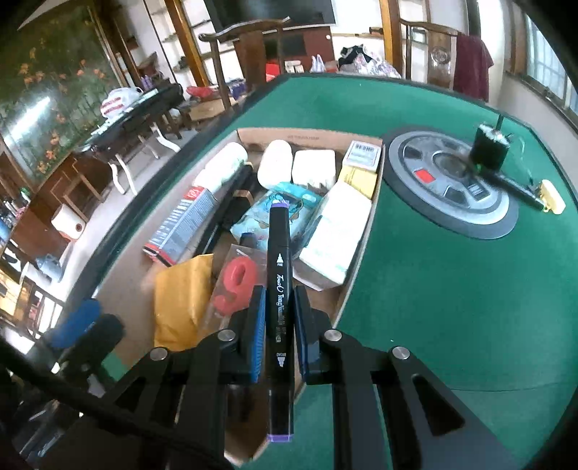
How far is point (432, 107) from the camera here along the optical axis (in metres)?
0.313

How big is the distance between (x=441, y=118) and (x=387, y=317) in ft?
1.273

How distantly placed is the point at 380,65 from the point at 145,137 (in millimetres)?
2005

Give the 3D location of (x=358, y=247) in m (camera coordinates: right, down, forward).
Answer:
(0.055, 0.006, 0.145)

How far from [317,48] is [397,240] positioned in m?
2.169

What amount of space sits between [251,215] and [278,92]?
430mm

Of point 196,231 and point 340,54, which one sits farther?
point 340,54

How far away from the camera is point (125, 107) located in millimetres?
1131

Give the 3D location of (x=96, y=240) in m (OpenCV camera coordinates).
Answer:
(-1.572, 0.021, 1.471)

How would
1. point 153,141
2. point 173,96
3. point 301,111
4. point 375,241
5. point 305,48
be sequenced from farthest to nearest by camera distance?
point 153,141 → point 305,48 → point 173,96 → point 301,111 → point 375,241

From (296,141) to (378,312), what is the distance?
20.4 centimetres

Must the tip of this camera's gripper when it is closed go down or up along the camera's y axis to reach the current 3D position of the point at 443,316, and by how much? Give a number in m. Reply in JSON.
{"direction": "down", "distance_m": 0.023}

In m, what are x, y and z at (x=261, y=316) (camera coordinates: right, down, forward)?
(-0.007, 0.033, 0.089)

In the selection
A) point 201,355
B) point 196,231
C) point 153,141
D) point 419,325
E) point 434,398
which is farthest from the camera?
point 153,141

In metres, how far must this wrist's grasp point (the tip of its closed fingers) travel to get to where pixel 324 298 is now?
0.043

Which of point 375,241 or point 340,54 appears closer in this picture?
point 375,241

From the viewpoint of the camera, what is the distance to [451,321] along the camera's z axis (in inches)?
4.84

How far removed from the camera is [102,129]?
1048mm

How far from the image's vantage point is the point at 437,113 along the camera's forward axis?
0.296 m

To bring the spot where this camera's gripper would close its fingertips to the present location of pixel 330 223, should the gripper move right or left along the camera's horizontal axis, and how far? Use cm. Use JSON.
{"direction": "right", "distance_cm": 3.3}

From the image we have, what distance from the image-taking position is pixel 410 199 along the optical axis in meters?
0.195

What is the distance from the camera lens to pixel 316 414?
0.112 meters

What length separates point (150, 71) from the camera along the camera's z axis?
1.950 m

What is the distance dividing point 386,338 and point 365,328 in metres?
0.018

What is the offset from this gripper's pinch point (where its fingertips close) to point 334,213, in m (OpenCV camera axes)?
(0.037, -0.053, 0.017)

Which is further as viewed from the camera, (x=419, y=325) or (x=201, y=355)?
(x=419, y=325)

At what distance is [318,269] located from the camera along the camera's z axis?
13.1cm
